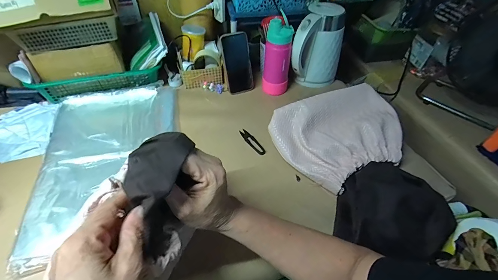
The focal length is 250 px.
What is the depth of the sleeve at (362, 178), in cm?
54.4
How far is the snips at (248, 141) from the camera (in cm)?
63.6
